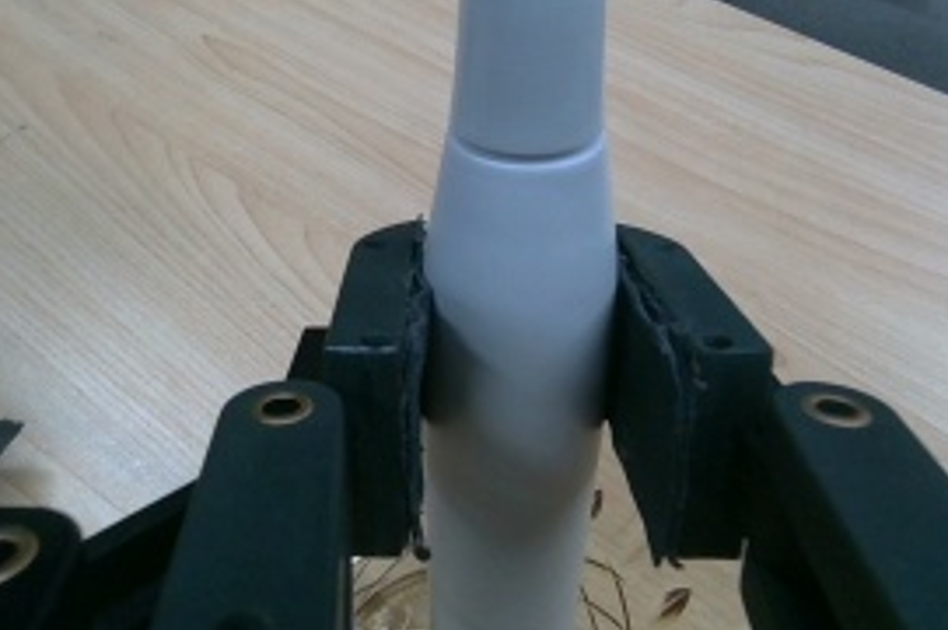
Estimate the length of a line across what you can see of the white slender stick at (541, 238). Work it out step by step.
Actual size ~ 2.1 cm
Edges: (428, 238), (613, 238)
Apparent size = 613 - 428 = 185 px
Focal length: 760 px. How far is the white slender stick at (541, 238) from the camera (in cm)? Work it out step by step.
Depth = focal length * actual size / apparent size = 760 * 2.1 / 185 = 8.6 cm
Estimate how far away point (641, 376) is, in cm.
8.4
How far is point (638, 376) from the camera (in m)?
0.085
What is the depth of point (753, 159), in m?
0.301
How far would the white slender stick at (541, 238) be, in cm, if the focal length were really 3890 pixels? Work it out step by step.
Depth = focal length * actual size / apparent size = 3890 * 2.1 / 185 = 44.2 cm
